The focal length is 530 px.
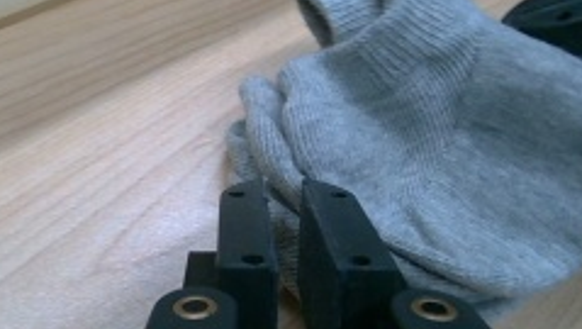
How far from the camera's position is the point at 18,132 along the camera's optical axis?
13.0cm

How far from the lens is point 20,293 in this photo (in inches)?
4.17

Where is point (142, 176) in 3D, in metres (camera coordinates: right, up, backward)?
(-0.038, -0.003, -0.130)

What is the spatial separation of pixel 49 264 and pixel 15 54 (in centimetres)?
6.9

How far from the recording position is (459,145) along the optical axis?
0.111 meters

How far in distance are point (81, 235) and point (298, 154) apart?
54mm

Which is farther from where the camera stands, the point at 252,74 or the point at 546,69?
the point at 252,74

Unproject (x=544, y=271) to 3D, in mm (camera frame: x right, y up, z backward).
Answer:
(45, -19, -99)

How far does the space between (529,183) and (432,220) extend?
0.065 ft

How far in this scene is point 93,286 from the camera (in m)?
0.111

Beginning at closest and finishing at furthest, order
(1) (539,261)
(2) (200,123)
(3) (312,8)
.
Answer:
1. (1) (539,261)
2. (3) (312,8)
3. (2) (200,123)

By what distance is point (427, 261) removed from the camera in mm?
100

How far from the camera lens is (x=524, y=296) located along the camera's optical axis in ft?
0.327

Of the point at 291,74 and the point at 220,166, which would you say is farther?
the point at 220,166

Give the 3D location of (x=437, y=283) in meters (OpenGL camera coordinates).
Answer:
(0.027, -0.022, -0.101)

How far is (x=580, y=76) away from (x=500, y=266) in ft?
0.138

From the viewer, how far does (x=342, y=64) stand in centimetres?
11.0

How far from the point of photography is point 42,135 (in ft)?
0.432

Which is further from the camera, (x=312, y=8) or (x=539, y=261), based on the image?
(x=312, y=8)

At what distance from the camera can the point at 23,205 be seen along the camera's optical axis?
11.9 centimetres

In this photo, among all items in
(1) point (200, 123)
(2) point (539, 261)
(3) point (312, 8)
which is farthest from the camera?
(1) point (200, 123)

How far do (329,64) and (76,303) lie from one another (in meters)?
0.073

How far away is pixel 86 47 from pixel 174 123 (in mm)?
39
